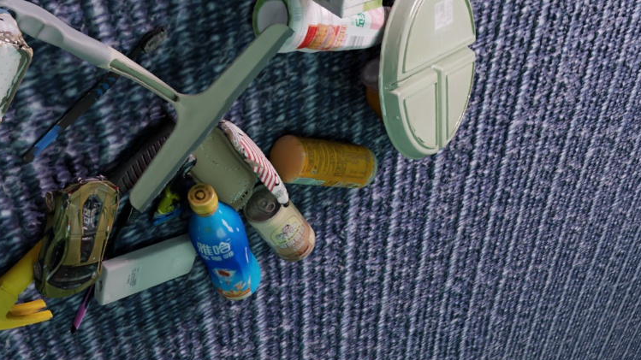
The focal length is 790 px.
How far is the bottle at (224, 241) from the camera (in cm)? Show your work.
Edge pixels: (193, 185), (249, 297)
Actual size ≈ 14.7 cm
Size in the image = √((249 − 193)² + (297 − 185)²) = 125 px
Distance from the camera = focal length × actual size ÷ size in the image = 790 × 14.7 ÷ 125 = 92.9 cm
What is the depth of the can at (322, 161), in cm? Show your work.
Edge pixels: (268, 157), (376, 171)
Actual size ≈ 13.6 cm
Size in the image = √((376 − 268)² + (171 − 157)²) = 109 px
Distance from the camera = focal length × actual size ÷ size in the image = 790 × 13.6 ÷ 109 = 98.6 cm
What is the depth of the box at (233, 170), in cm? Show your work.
Edge pixels: (207, 137), (287, 204)
Actual size ≈ 11.8 cm
Size in the image = √((287 − 207)² + (204 − 137)²) = 104 px
Distance from the camera = focal length × actual size ÷ size in the image = 790 × 11.8 ÷ 104 = 89.6 cm
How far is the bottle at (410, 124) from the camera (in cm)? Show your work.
Edge pixels: (420, 71), (420, 158)
Actual size ≈ 11.0 cm
Size in the image = 158 − 71 = 87 px
Distance from the camera = focal length × actual size ÷ size in the image = 790 × 11.0 ÷ 87 = 99.9 cm
